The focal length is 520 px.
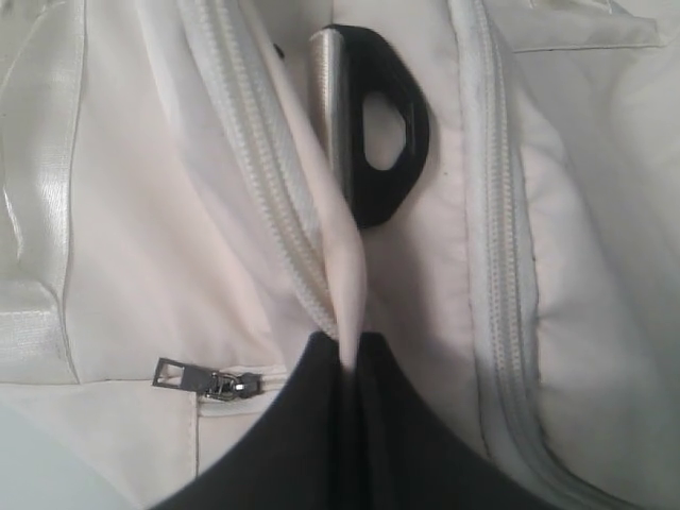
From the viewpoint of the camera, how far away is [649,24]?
0.33m

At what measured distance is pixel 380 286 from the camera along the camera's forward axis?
14.4 centimetres

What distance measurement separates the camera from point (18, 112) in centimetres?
21.2

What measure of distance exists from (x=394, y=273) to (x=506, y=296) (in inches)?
1.20

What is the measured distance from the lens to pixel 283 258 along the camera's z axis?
116mm

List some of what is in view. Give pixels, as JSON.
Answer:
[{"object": "black ring", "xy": [388, 149]}]

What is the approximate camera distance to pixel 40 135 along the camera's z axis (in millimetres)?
212

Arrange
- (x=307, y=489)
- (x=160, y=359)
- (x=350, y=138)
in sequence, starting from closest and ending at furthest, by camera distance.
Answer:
(x=307, y=489)
(x=350, y=138)
(x=160, y=359)

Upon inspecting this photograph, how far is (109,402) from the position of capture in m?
0.20

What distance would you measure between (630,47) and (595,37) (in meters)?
0.03

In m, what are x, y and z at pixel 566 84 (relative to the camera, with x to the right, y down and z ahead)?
(0.134, -0.087, 0.309)

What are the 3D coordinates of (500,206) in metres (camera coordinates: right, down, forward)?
(0.039, -0.006, 0.127)

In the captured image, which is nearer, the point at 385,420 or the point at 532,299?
the point at 385,420

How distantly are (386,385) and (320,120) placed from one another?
0.228 ft

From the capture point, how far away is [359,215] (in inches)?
5.49

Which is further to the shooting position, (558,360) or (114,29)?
(114,29)

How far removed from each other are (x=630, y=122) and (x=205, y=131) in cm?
29.5

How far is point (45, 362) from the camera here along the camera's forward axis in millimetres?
204
